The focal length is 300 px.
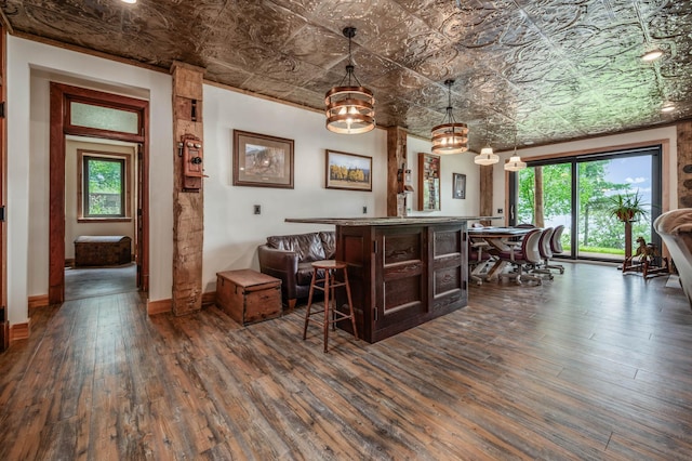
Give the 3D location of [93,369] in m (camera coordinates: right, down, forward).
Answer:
(-1.82, 1.00, 2.19)

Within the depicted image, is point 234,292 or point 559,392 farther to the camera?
point 234,292

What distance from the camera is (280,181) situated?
4473mm

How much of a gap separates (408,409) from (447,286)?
1.86m

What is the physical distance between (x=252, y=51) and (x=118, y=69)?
1.49m

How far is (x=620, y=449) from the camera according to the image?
143cm

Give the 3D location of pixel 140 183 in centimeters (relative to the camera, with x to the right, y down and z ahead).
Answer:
(-322, -74, 475)

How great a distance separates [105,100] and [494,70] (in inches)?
188

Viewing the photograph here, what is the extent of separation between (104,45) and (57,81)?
3.35 feet

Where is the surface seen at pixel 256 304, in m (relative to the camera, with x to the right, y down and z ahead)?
(-0.93, 0.77, 3.16)

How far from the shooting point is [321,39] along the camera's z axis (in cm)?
299

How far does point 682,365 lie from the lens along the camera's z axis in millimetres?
2205

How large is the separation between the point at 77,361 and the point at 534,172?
9.05 m

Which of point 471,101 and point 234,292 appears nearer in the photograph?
point 234,292

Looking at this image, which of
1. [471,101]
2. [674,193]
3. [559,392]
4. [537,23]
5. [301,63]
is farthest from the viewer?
[674,193]

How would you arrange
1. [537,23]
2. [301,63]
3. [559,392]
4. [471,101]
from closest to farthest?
[559,392]
[537,23]
[301,63]
[471,101]

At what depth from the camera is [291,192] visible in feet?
15.2

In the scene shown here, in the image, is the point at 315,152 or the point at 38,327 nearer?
the point at 38,327

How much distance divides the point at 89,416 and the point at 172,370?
52cm

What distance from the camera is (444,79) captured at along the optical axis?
3908mm

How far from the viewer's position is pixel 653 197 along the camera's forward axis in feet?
19.8

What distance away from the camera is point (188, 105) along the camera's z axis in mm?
3492

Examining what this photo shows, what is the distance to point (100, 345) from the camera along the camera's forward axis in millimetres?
2576
